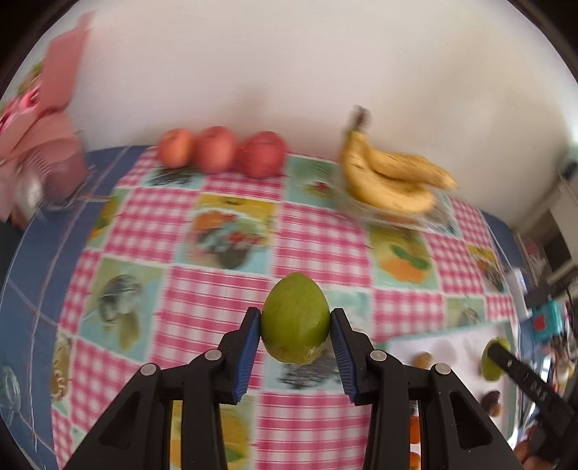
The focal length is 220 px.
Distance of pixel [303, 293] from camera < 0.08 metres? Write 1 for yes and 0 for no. 0
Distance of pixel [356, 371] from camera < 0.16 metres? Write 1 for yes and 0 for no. 1
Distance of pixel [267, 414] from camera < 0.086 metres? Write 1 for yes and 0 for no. 0
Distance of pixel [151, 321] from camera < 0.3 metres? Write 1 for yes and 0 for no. 1
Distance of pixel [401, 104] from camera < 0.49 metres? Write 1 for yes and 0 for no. 1
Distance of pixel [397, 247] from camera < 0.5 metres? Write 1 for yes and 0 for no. 1
